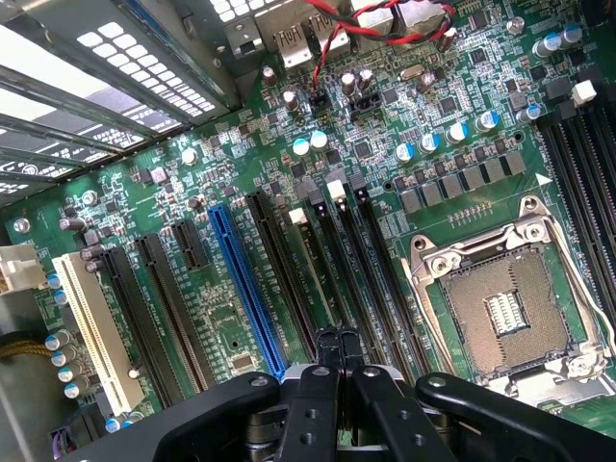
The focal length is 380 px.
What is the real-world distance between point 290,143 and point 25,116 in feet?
0.35

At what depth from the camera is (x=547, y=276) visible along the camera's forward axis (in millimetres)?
183

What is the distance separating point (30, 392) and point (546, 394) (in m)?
0.26

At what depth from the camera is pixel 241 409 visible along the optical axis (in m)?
0.09

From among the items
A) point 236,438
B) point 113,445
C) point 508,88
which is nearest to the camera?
point 113,445

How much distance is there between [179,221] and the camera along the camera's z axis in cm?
19.0

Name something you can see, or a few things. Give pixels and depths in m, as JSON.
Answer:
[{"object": "bare processor socket", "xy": [500, 308], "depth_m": 0.185}]

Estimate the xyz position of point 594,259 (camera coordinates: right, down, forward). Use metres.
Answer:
(0.138, 0.012, 0.181)

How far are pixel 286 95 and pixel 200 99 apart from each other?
0.04 metres

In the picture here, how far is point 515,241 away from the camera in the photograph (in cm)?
18.2

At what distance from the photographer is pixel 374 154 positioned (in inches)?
7.34

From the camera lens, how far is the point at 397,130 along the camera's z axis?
0.18 meters

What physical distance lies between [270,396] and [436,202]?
12.4 centimetres

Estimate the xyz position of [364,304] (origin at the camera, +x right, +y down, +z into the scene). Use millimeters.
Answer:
(29, 35, 190)

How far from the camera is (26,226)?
7.94 inches

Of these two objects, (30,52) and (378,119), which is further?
(378,119)

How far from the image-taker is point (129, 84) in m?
0.13
